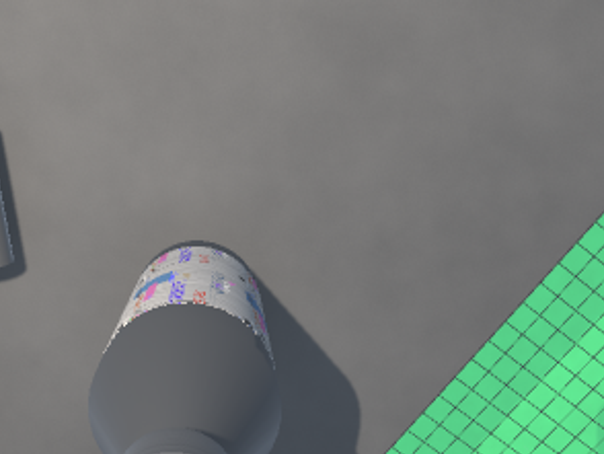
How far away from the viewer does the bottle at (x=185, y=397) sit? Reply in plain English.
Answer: The bottle at (x=185, y=397) has a depth from the camera of 7 in.
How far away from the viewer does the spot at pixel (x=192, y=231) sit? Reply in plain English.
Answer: The spot at pixel (x=192, y=231) has a depth from the camera of 13 in.
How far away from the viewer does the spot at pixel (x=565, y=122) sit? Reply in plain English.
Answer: The spot at pixel (x=565, y=122) has a depth from the camera of 14 in.
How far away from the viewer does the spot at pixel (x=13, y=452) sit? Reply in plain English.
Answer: The spot at pixel (x=13, y=452) has a depth from the camera of 13 in.
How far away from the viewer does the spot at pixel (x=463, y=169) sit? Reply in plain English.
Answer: The spot at pixel (x=463, y=169) has a depth from the camera of 13 in.
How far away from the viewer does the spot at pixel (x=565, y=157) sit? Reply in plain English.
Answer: The spot at pixel (x=565, y=157) has a depth from the camera of 14 in.
